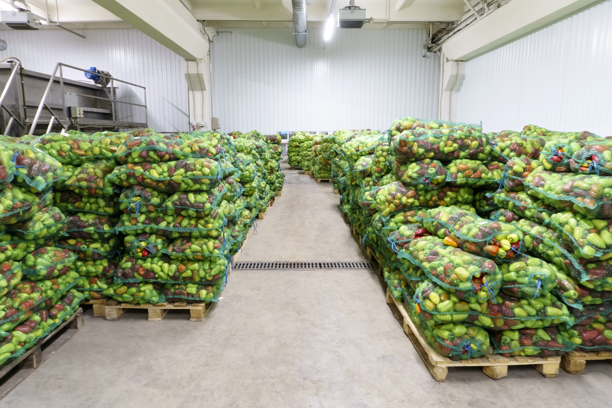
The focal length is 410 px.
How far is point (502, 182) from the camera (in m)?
3.061
